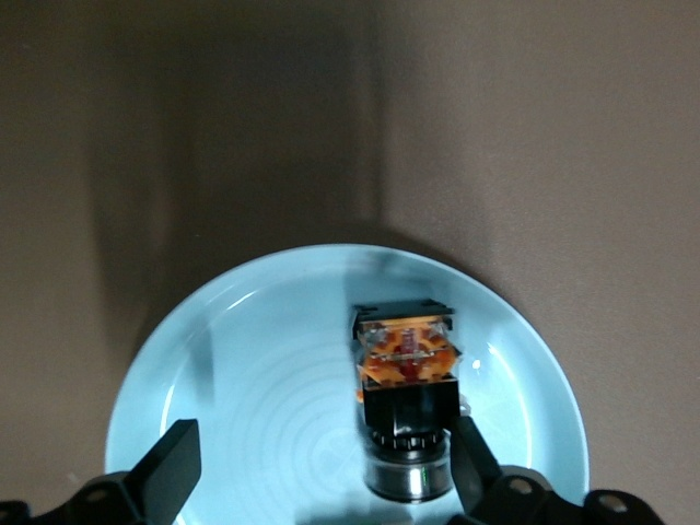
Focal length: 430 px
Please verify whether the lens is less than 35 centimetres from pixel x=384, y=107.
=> yep
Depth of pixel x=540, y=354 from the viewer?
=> It's 15.8 centimetres away.
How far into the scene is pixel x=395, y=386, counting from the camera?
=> Estimated at 14.4 centimetres.
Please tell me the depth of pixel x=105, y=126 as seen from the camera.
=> Roughly 16.4 centimetres from the viewpoint.
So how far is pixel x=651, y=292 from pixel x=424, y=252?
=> Estimated: 9.1 centimetres.
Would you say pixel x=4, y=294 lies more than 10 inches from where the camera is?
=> nope
